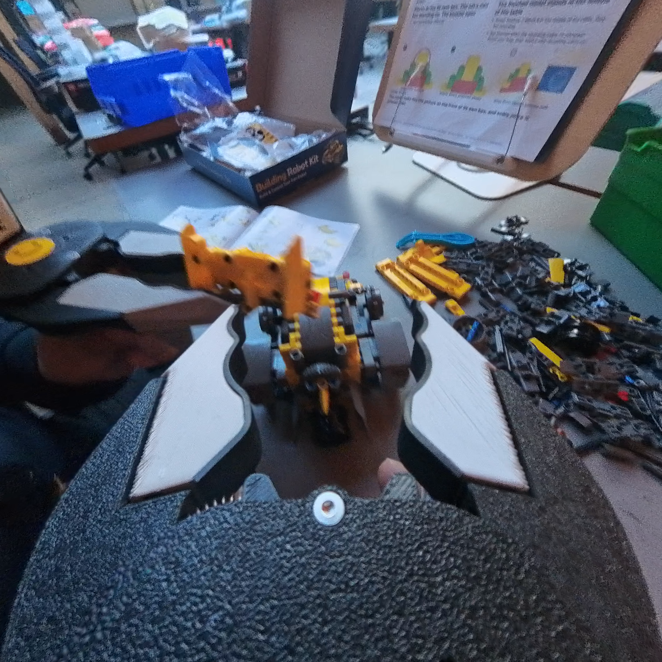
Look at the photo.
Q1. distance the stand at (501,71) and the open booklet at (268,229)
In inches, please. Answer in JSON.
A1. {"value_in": 14.6}

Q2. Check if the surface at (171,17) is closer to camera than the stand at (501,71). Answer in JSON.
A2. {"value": false}

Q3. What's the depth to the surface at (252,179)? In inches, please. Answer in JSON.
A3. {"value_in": 18.2}

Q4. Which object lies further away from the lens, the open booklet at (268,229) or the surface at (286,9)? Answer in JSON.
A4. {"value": "surface at (286,9)"}

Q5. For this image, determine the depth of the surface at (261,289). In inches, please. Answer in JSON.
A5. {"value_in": 6.1}

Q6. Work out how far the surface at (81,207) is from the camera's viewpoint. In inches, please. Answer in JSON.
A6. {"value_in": 89.4}

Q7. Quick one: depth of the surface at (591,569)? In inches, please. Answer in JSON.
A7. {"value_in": 1.9}

